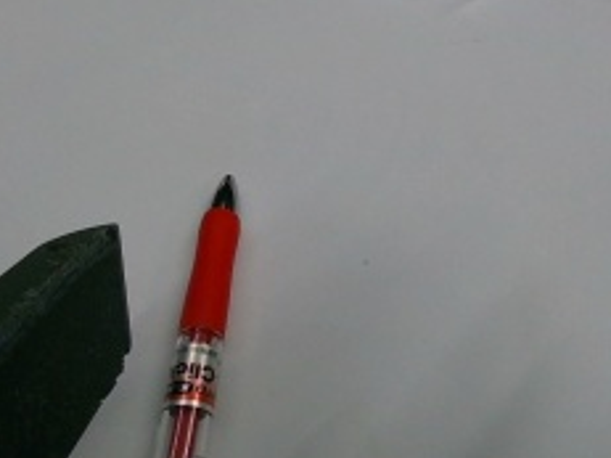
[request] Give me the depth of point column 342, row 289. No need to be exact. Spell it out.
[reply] seventeen centimetres
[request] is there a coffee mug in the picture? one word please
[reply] no
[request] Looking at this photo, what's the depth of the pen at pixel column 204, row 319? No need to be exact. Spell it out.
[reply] fifteen centimetres
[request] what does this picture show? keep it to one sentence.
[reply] a red click pen with a clear barrel and a black tip lies on a plain light grey surface, with a dark angular gripper finger poking in at the lower left.
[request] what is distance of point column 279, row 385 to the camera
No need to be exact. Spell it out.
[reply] fifteen centimetres
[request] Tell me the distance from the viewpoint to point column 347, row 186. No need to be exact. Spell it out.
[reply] nineteen centimetres
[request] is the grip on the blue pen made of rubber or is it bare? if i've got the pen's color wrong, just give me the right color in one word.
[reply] red
